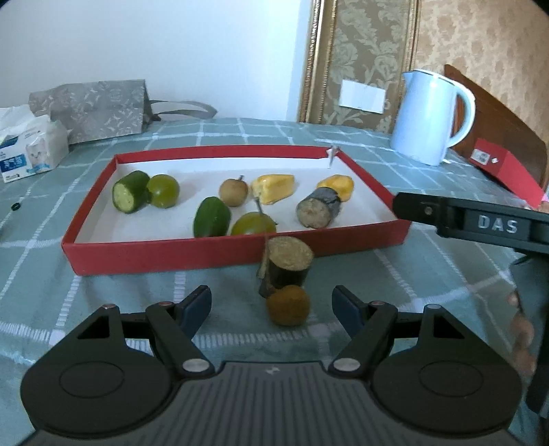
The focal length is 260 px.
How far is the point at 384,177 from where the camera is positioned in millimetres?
403

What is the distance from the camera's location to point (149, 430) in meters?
0.035

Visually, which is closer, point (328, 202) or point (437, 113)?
point (328, 202)

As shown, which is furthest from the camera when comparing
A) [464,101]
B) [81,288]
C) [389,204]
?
[464,101]

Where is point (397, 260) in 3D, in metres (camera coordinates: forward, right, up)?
(0.226, 0.121, -0.030)

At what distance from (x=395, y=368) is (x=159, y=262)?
0.167 metres

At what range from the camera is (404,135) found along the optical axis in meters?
0.545

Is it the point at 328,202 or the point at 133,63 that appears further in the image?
the point at 133,63

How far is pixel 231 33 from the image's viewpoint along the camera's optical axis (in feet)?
1.970

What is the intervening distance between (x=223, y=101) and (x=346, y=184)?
0.608m

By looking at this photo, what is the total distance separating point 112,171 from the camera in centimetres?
26.9

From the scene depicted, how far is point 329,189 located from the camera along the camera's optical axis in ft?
0.823

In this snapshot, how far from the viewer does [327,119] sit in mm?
749

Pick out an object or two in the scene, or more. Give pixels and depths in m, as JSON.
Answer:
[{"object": "red tray", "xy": [206, 254], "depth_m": 0.180}, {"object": "green fruit", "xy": [163, 190], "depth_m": 0.233}, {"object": "small brown ball", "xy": [288, 305], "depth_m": 0.151}]

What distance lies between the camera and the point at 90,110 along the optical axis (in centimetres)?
38.3

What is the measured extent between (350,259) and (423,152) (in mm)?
480

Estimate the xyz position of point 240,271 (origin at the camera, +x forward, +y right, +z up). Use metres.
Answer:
(0.197, -0.025, -0.033)

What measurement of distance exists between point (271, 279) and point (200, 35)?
30.24 inches
